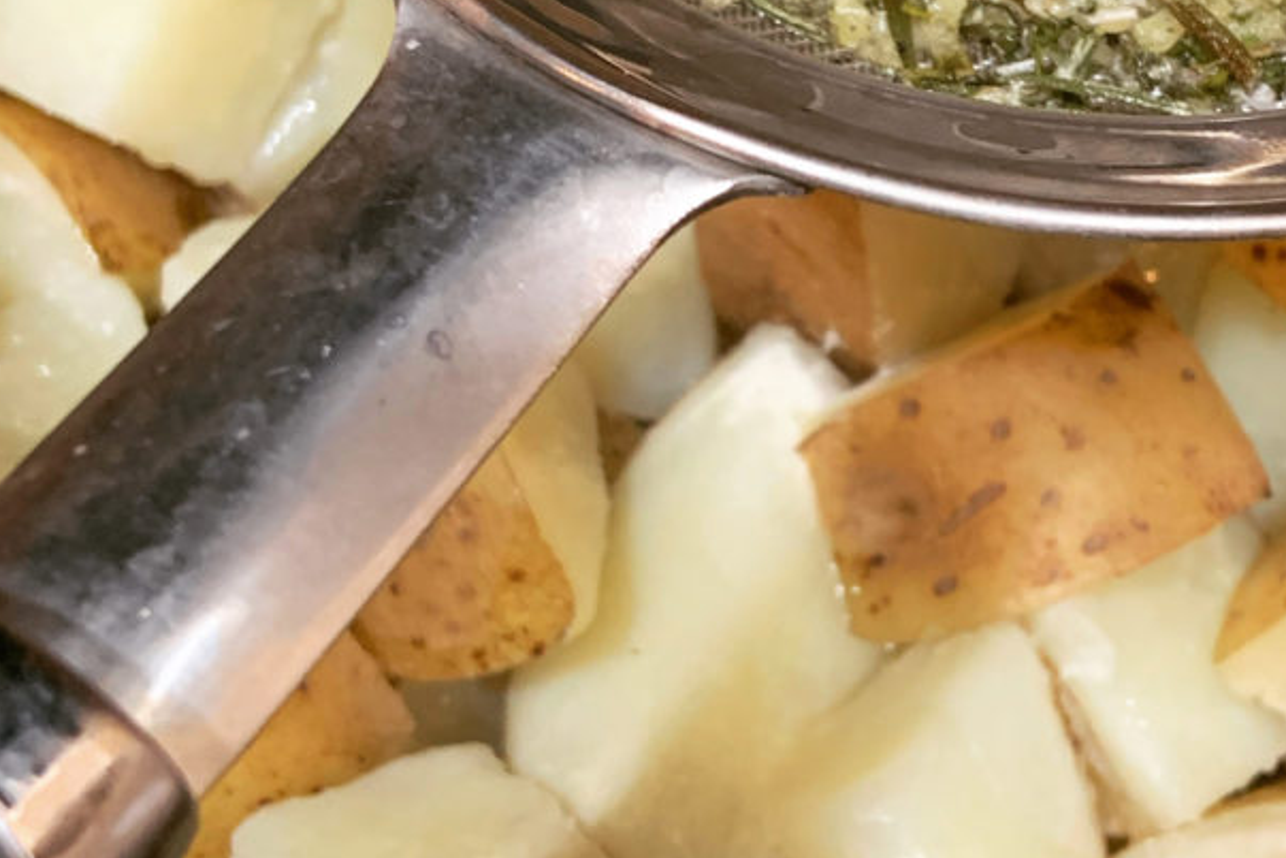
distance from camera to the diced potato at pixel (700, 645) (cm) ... 25.6
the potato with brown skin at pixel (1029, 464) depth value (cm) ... 25.1
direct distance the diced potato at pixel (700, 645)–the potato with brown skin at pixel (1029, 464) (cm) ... 3.2
